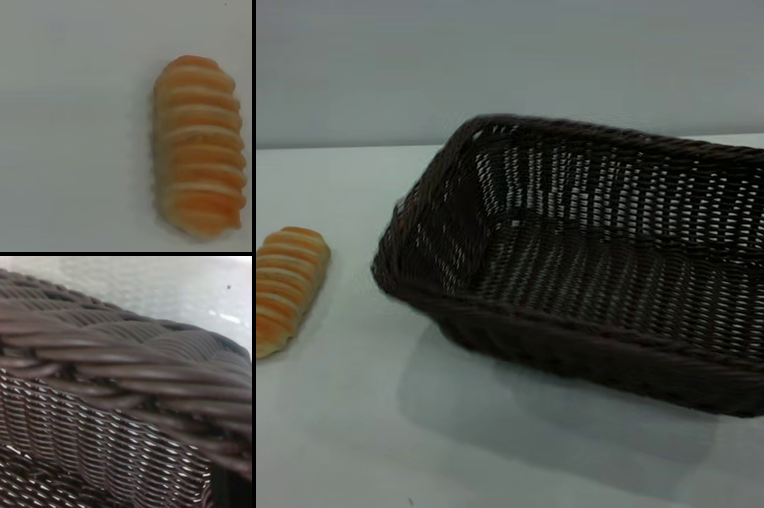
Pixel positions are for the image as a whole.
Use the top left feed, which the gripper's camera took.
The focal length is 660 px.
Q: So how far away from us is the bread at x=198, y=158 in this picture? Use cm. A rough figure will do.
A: It's about 47 centimeters away.
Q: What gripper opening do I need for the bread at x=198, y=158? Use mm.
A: 65 millimeters wide.
